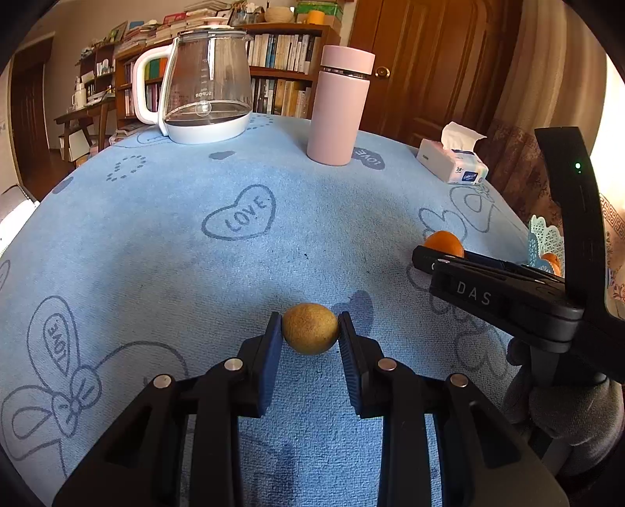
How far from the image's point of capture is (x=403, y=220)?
0.787ft

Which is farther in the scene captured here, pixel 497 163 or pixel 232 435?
pixel 497 163

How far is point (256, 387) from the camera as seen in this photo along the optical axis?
69 mm

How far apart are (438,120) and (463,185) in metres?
0.925

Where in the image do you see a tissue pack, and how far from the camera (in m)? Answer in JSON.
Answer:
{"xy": [451, 159], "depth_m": 0.332}

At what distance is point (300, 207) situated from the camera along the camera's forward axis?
223mm

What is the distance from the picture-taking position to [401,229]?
0.749 ft

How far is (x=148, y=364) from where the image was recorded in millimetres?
100

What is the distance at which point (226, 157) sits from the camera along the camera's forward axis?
0.272m

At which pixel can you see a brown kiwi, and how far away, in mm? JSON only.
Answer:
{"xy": [310, 329], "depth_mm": 106}

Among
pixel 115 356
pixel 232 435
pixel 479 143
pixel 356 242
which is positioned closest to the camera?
pixel 232 435

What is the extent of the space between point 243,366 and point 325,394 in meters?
0.061

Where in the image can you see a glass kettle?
(203, 85)

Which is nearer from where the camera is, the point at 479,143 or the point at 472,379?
the point at 472,379

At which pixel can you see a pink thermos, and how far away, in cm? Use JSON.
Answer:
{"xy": [338, 104], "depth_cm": 25.0}

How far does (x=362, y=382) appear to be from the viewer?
0.071 meters

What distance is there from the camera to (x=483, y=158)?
0.827m

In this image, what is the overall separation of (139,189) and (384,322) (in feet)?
0.860

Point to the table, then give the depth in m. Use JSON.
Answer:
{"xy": [155, 233], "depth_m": 0.167}

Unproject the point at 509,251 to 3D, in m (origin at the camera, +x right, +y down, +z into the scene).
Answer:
(0.271, -0.004, 0.249)

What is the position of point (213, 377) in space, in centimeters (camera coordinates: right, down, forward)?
(-3.3, 4.1, 6.7)

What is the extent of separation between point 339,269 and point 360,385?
0.373ft
